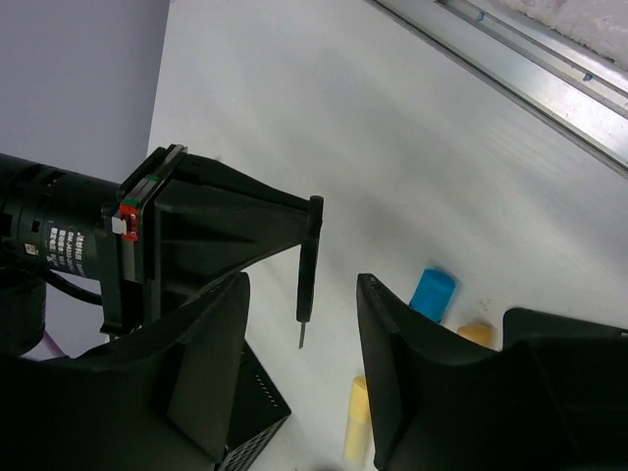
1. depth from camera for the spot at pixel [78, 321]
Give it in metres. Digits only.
0.734
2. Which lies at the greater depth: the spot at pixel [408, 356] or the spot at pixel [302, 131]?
spot at pixel [302, 131]
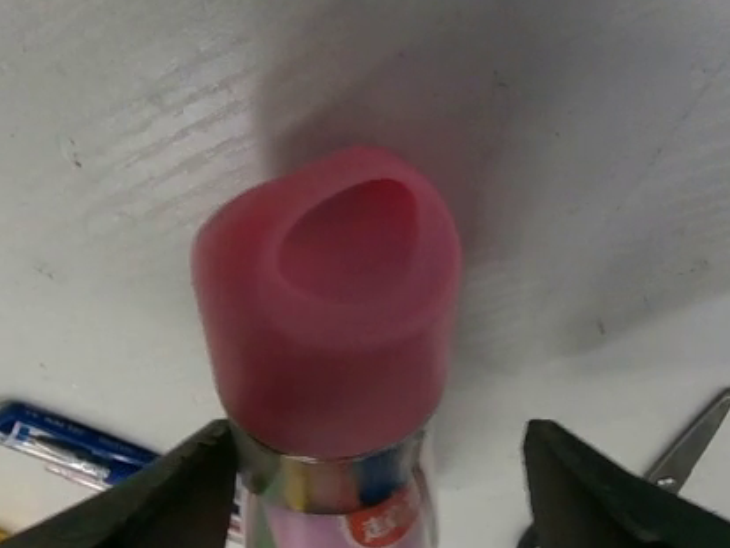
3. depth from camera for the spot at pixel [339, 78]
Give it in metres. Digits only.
0.111
